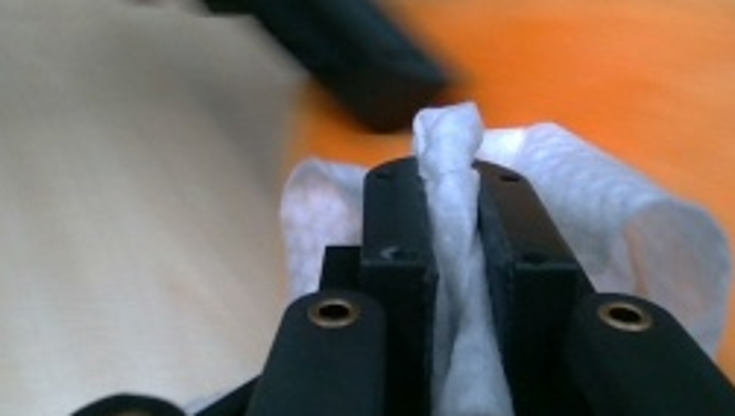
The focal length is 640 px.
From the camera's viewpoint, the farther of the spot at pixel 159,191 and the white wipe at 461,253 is the spot at pixel 159,191.
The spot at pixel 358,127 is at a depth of one hundred three millimetres.
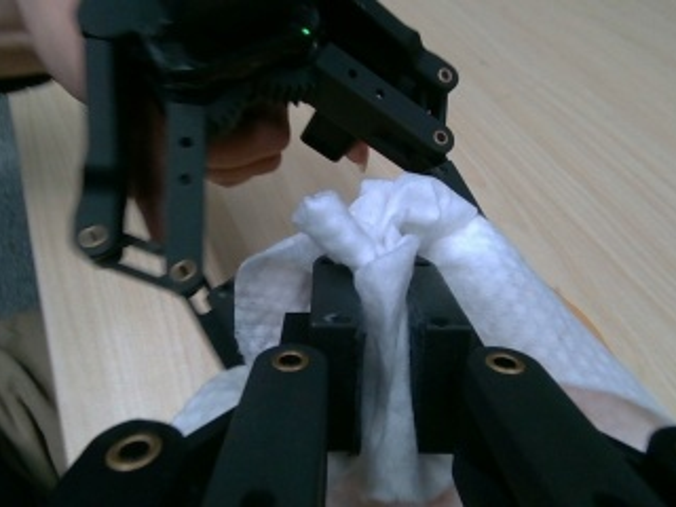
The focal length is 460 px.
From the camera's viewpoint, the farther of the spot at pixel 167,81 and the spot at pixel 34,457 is the spot at pixel 34,457.
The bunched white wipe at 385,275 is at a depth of eighty-seven millimetres.
